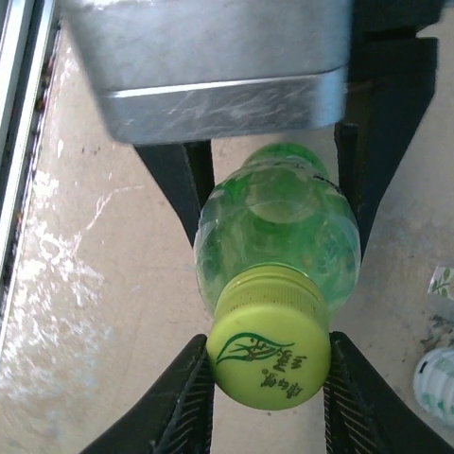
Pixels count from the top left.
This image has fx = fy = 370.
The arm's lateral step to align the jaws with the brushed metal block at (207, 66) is one centimetre left.
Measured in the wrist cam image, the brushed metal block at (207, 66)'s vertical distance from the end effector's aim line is seven centimetres up.
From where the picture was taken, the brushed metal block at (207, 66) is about five centimetres away.
